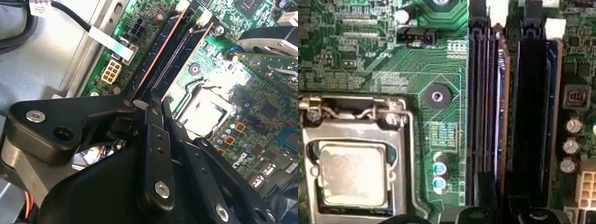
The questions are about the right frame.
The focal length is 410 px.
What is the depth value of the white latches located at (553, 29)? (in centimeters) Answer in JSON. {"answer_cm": 14.2}
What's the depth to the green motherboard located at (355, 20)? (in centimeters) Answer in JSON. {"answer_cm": 17.1}
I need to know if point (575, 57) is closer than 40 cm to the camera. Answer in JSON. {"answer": true}
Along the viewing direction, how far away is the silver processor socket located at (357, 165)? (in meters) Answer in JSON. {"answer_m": 0.190}
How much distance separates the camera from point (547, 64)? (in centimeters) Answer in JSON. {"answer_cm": 14.0}
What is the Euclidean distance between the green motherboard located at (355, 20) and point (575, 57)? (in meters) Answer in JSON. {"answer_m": 0.094}
